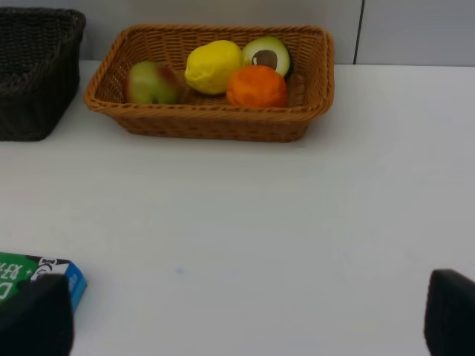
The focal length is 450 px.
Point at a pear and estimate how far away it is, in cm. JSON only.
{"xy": [152, 82], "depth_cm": 52.8}
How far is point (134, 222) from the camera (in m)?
0.480
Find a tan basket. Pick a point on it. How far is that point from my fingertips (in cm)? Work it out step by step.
Where the fingertips would meet: pixel (253, 296), depth: about 12.0 cm
Tan basket: pixel (216, 122), depth: about 52.3 cm
Ahead = object depth - fingertip depth = 52.3 - 12.0 = 40.3 cm
Right of the fingertips: about -2.8 cm
Down from the fingertips: about -9.9 cm
Straight-line distance = sqrt(ahead^2 + right^2 + down^2) = sqrt(40.3^2 + (-2.8)^2 + (-9.9)^2) = 41.6 cm
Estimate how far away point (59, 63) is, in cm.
54.5
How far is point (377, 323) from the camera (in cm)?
38.6
